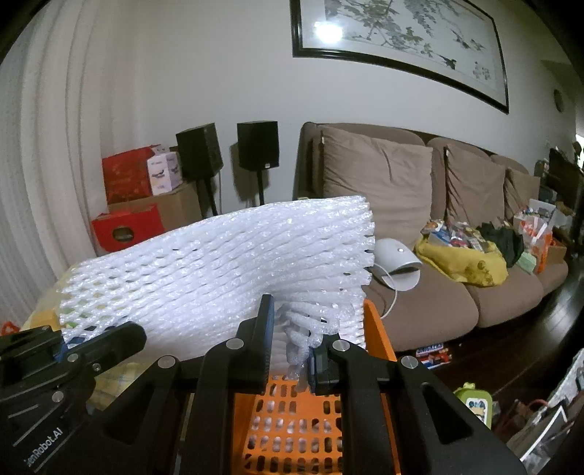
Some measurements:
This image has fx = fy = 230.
| closest to lens, the surface at x=264, y=73 or the surface at x=379, y=333 | surface at x=379, y=333 |
| further back: the surface at x=316, y=399 or the surface at x=122, y=344 | surface at x=316, y=399 |
| camera-nearest of the surface at x=371, y=81 and the surface at x=135, y=270 | surface at x=135, y=270 |
| depth of the surface at x=381, y=327 (inches) | 12.7 |
| line length the surface at x=264, y=73 to the surface at x=381, y=327 (inches) | 46.3 |
